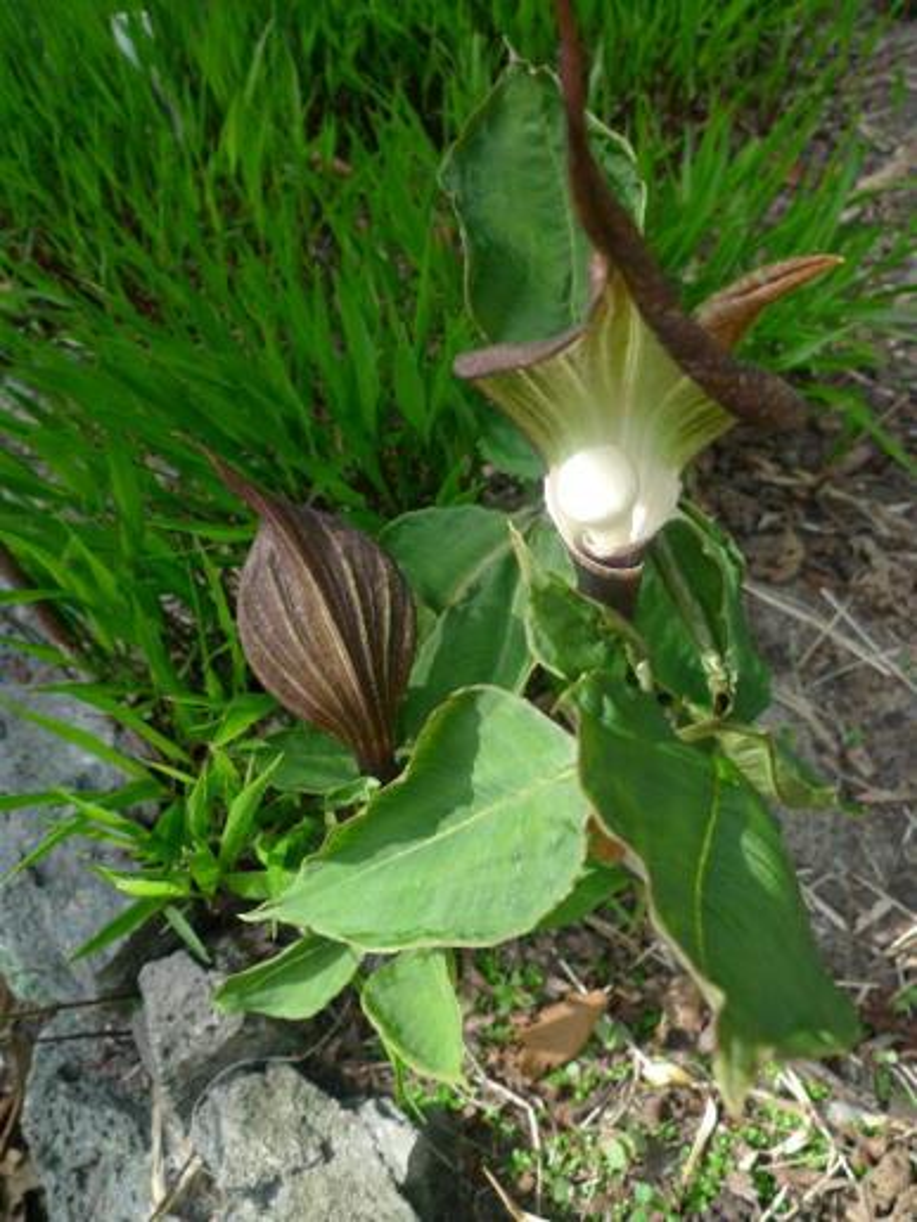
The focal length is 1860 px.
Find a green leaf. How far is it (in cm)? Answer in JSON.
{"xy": [714, 884], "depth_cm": 54.9}
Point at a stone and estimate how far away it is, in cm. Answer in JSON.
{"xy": [88, 1118], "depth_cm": 72.9}
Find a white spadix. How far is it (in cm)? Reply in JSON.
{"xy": [598, 496], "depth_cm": 57.6}
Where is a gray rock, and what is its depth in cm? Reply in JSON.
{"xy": [197, 1031], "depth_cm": 69.7}
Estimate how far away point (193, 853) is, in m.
0.675
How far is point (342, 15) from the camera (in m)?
0.938
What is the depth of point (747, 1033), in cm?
50.2
